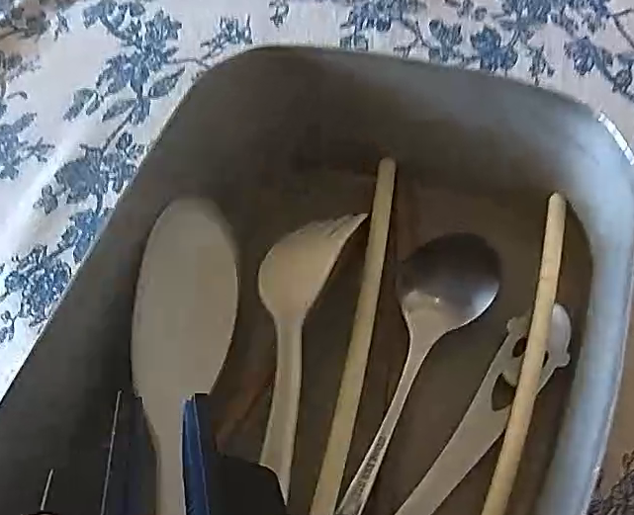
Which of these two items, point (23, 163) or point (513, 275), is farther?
point (23, 163)

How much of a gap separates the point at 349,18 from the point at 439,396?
0.540ft

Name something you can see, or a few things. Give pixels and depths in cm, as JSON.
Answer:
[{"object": "pale fork", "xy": [298, 279], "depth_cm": 17.2}, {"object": "metal spoon", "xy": [446, 279], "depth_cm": 18.0}, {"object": "cream spoon", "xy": [184, 289], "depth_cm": 14.8}, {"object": "grey metal tray", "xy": [614, 229], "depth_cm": 14.6}]

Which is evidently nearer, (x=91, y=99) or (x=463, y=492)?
(x=463, y=492)

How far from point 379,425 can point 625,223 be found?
3.31 inches

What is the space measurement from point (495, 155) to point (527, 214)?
0.074 feet

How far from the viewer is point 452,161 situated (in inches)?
7.27

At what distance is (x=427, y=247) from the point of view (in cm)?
18.7

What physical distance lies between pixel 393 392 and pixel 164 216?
79 millimetres

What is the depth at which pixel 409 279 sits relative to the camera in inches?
7.13

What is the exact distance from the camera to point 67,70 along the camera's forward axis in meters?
0.27

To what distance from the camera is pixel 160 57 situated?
0.26 metres

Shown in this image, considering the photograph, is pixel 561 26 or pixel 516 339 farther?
pixel 561 26

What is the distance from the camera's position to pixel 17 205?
22.6 centimetres

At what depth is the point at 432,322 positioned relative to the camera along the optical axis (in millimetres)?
166

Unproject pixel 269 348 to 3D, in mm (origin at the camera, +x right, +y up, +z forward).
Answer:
(-13, -26, 175)

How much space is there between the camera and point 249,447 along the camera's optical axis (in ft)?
0.53

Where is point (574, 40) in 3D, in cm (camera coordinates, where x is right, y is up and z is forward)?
(11.4, 9.0, 23.3)
